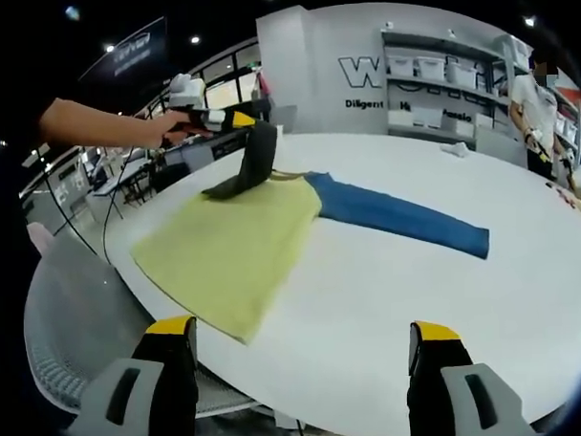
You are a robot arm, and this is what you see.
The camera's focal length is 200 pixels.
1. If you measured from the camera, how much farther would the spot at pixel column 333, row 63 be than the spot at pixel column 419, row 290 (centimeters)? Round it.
About 189 cm further away.
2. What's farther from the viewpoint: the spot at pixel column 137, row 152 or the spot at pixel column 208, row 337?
That would be the spot at pixel column 137, row 152.
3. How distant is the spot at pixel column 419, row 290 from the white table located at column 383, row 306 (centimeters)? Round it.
Around 5 cm, point to point.
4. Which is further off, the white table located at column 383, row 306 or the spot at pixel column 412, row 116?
The spot at pixel column 412, row 116 is the more distant one.
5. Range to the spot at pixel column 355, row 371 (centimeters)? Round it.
That's 13 cm.
